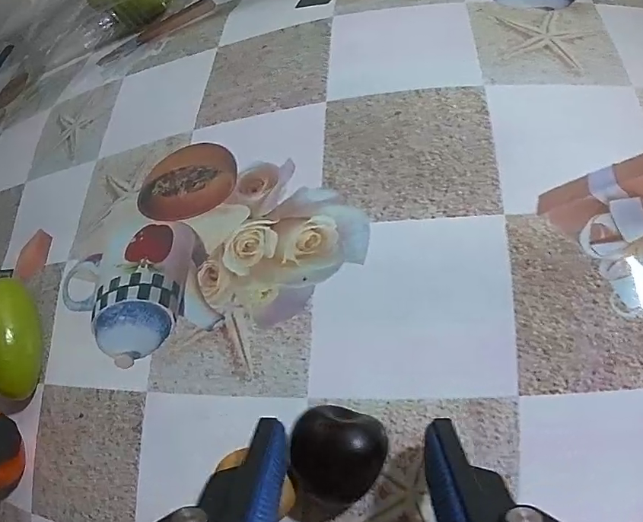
The spot at (195, 365) has a depth from the camera of 16 cm.
The actual distance between the spot at (249, 158) and the spot at (395, 1) is close to 11 cm.
Out of the spot at (395, 1) and the spot at (345, 388), closest to the camera is the spot at (345, 388).
When the spot at (343, 31) and the spot at (380, 259) are compared by camera distance, the farther is the spot at (343, 31).
